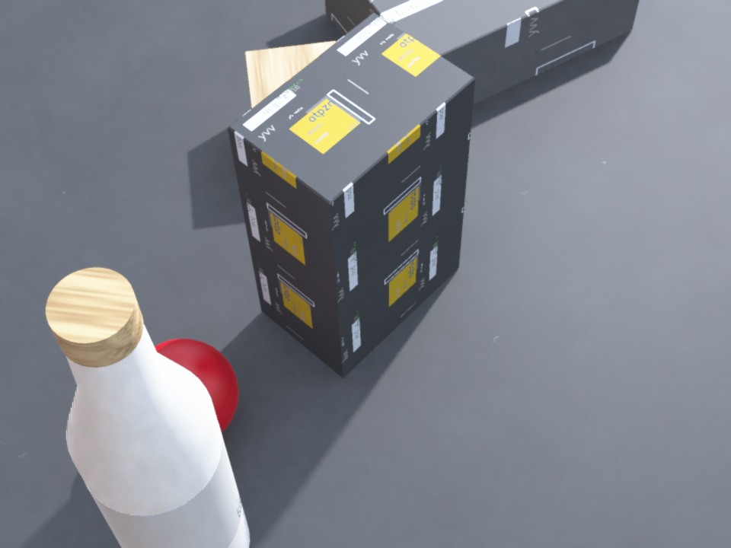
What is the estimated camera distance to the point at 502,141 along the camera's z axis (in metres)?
0.724

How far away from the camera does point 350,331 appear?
60.3 cm

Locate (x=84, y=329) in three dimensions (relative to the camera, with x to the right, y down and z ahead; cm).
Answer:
(-9.4, 1.8, 38.7)

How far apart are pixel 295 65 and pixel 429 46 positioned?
80 mm

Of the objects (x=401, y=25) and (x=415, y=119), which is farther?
(x=401, y=25)

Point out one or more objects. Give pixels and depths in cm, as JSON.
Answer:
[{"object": "box", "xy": [355, 189], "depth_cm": 51.1}]

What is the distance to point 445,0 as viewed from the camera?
2.320ft

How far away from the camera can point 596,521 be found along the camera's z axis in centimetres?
58.8

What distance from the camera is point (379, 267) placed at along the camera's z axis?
1.911 feet

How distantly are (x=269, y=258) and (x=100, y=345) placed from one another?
213 mm

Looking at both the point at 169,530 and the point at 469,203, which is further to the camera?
the point at 469,203

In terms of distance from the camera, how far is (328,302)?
0.576m

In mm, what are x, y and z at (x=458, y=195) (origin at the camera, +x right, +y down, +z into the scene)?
(49, -41, 607)

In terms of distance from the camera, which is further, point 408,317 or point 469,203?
point 469,203

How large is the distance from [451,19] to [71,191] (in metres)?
0.253

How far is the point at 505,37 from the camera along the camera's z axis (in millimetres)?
704

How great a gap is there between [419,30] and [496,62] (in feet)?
0.187

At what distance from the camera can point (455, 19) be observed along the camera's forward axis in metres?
0.698
